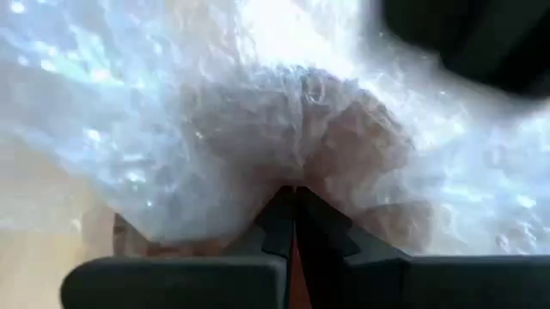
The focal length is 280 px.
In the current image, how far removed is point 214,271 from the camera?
35mm

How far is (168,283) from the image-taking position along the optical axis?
1.40 inches

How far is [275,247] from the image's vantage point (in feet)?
0.20

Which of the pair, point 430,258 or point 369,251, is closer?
point 430,258

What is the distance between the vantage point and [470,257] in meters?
0.04

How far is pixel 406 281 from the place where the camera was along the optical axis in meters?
0.04

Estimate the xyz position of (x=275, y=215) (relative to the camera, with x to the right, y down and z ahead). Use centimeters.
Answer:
(0.0, 1.7, 7.9)

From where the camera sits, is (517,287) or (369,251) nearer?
(517,287)

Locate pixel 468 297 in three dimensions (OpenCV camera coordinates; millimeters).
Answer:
(26, 19, 38)

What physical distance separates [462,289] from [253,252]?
0.04 m

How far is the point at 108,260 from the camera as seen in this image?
35 millimetres

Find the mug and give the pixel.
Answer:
[345, 163]

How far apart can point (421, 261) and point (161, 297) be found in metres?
0.03

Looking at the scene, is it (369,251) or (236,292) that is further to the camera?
(369,251)

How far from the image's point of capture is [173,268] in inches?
1.37

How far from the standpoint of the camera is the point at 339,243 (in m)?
0.06

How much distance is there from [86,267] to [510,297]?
5.6cm
